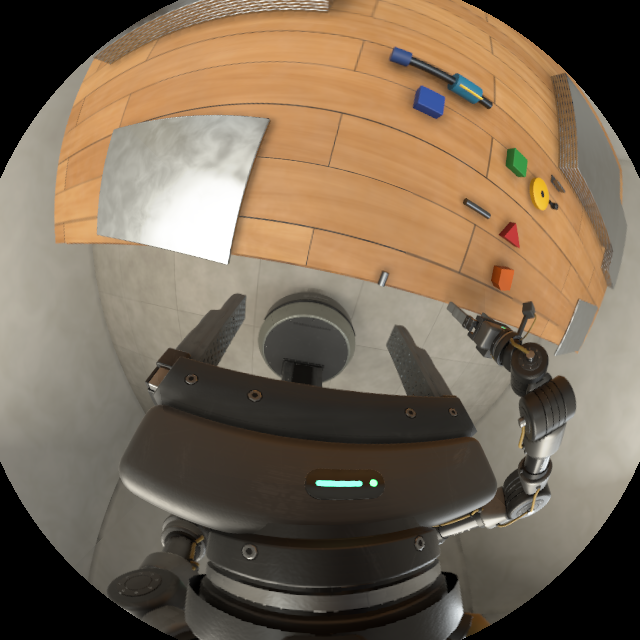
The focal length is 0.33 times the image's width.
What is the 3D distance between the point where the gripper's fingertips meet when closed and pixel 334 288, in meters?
1.076

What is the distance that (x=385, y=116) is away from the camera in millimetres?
247

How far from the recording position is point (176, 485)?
0.088ft

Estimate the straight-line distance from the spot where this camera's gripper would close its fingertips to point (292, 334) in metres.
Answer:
0.920

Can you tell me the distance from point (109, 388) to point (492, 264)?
2981 millimetres

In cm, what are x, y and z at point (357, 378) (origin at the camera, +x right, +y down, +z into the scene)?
(28.7, 44.8, 155.7)

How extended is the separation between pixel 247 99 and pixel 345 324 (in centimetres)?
100.1

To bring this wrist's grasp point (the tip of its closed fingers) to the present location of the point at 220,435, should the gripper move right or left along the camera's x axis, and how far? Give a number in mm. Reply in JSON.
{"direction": "left", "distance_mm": 24}

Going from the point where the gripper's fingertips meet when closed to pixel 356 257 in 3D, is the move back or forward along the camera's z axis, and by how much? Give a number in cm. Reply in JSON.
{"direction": "forward", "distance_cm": 23.5}

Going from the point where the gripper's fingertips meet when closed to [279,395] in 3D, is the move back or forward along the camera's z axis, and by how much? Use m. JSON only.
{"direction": "back", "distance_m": 0.094}

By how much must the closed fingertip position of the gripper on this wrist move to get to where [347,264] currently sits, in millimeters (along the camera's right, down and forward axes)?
(53, -108, 242)

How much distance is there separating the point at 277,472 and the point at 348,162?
0.414 meters

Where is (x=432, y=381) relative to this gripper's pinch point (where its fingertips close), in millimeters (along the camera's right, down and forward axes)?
(60, 32, -53)

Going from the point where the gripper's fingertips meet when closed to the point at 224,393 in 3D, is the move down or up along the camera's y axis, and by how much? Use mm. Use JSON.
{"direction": "down", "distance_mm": 20}

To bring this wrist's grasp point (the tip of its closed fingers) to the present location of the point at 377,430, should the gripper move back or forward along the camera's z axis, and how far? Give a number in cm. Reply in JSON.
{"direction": "back", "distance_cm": 9.9}

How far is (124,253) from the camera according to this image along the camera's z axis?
1.033 meters

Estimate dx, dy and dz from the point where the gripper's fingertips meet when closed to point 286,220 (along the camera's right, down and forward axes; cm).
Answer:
(-6.2, -18.3, 20.1)

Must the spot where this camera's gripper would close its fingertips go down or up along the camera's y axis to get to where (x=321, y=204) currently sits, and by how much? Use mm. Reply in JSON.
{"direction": "up", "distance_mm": 208}

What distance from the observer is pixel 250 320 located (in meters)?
1.310

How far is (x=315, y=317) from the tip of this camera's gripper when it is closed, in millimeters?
861
